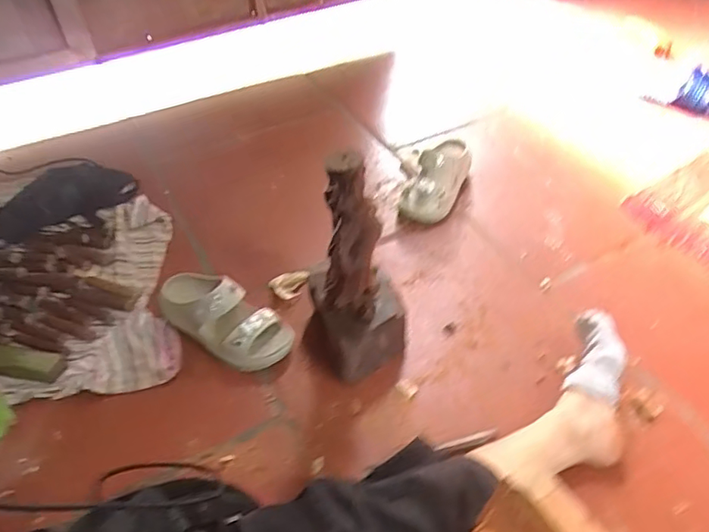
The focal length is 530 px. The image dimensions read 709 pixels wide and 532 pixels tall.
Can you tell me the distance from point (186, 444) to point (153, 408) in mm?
83

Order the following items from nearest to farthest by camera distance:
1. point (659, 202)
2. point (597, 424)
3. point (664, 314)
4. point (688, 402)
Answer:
point (597, 424), point (688, 402), point (664, 314), point (659, 202)

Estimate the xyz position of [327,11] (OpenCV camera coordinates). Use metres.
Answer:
(-0.080, -0.760, 1.600)

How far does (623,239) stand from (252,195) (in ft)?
2.93

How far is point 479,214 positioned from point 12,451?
35.65 inches

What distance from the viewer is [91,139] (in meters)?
1.32

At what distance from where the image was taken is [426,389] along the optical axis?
0.83m

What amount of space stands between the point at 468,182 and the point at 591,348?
50.4 cm

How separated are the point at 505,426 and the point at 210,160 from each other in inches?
39.07

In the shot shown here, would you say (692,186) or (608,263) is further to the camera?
(692,186)

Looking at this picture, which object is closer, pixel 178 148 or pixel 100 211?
pixel 100 211

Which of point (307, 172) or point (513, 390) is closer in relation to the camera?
point (513, 390)

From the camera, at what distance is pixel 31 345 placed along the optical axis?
34.75 inches

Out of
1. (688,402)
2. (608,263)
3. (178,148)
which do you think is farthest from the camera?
(178,148)

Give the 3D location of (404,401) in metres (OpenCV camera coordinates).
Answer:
(0.075, 0.205, 0.813)

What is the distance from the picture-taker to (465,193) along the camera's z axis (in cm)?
116.1

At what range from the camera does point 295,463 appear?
0.75 meters

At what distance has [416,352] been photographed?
885 mm

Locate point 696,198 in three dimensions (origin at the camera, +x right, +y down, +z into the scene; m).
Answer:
(0.739, -0.146, 1.156)

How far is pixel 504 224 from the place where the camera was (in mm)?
1104

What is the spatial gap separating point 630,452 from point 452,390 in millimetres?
258

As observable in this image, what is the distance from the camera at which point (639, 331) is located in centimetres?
89.8

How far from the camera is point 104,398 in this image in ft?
2.69
